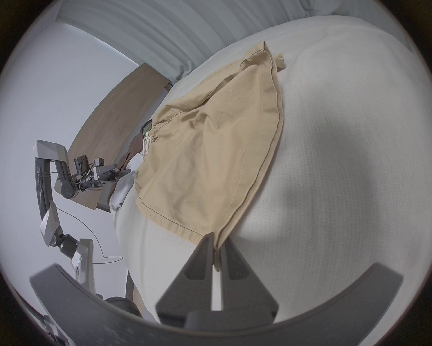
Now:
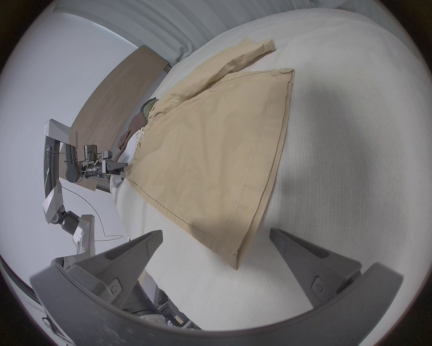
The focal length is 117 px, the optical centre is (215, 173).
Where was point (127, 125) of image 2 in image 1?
[128, 144]
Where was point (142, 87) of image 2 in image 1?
[143, 106]
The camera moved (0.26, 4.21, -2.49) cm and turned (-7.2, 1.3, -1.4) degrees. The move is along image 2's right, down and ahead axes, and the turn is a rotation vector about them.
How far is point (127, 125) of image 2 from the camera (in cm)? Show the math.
Same point in image 1: (128, 144)
Lens distortion: too large to triangulate
Depth: about 82.5 cm
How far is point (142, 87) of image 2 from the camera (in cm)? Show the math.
Same point in image 1: (143, 106)
Lens distortion: too large to triangulate
Depth: about 85.6 cm
